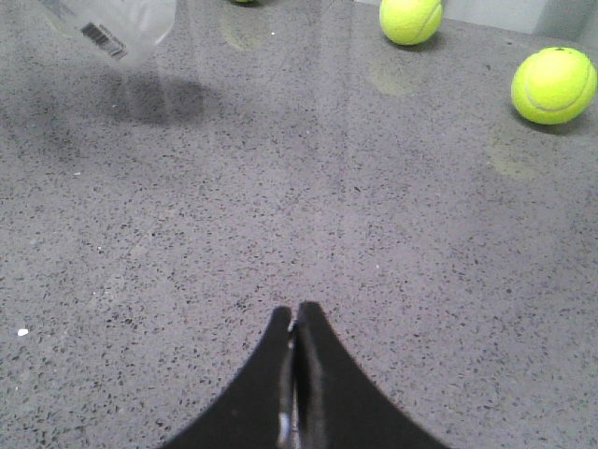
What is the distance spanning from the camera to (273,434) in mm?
63

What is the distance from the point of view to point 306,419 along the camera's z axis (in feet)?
0.294

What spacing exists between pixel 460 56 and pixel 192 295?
0.408m

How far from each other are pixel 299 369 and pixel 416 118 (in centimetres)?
36.9

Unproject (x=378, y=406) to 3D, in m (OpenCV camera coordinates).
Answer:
(0.013, 0.030, 0.071)

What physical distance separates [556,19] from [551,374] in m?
0.483

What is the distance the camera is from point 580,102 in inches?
15.51

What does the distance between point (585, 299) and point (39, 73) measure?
0.491m

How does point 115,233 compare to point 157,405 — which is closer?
point 157,405

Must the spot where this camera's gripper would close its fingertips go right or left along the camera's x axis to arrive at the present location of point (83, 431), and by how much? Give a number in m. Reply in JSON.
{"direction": "left", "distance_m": 0.105}

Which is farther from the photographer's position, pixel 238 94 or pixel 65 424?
pixel 238 94

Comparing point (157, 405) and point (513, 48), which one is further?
point (513, 48)

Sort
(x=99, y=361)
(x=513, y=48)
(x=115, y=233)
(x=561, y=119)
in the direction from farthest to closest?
(x=513, y=48) → (x=561, y=119) → (x=115, y=233) → (x=99, y=361)

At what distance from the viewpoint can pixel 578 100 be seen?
392mm

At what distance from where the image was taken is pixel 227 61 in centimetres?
48.2

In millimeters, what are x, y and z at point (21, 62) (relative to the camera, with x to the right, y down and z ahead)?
(-269, -149, 456)

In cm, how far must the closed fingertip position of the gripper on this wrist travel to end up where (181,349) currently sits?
15.8

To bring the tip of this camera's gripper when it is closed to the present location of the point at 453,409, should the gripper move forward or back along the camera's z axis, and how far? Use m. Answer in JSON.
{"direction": "forward", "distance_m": 0.123}

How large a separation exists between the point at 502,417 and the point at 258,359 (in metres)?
0.204

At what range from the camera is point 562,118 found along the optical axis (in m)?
0.402

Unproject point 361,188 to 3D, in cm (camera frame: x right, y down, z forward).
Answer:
(5.0, -1.9, 35.4)

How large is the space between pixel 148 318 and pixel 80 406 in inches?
2.16

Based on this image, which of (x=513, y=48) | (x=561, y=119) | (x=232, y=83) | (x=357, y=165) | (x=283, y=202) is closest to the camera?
(x=283, y=202)

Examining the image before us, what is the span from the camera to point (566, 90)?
38.6 cm

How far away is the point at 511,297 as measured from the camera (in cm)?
29.0

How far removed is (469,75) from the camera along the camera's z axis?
488 millimetres

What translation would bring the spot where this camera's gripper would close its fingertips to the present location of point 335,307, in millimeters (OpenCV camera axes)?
(21, 25, 162)
